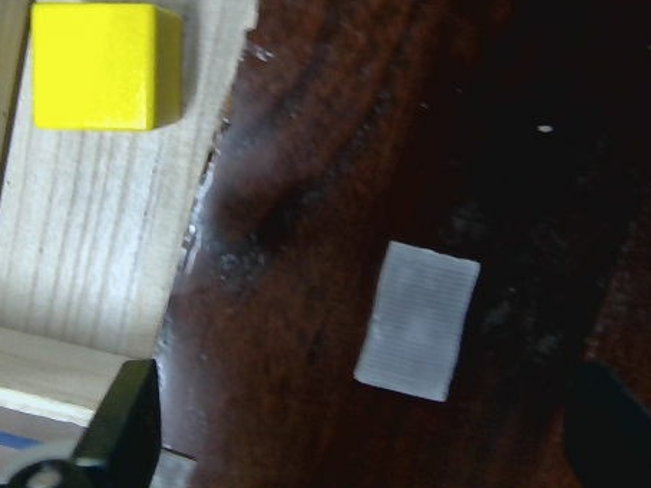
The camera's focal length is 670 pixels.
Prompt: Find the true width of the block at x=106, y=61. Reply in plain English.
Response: In reality, the block at x=106, y=61 is 5.4 cm wide.

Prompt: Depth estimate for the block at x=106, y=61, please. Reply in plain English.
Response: The camera is separated from the block at x=106, y=61 by 24.5 cm.

